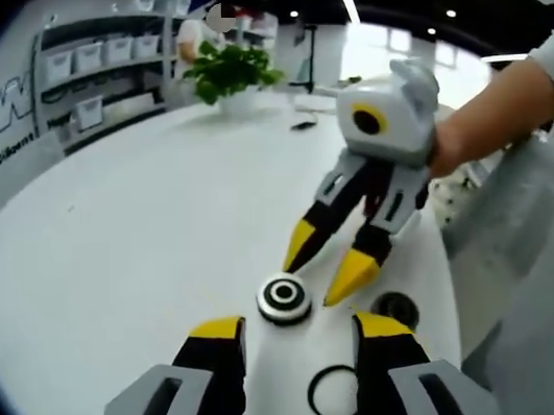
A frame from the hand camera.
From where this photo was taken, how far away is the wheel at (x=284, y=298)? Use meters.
roughly 0.154 m
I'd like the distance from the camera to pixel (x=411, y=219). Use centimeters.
roughly 14.4 cm
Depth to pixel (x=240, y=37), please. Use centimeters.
roughly 269.2 cm
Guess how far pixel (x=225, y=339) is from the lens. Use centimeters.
roughly 7.9 cm
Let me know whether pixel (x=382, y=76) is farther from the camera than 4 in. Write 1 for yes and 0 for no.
1
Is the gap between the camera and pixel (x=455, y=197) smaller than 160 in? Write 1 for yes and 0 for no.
1
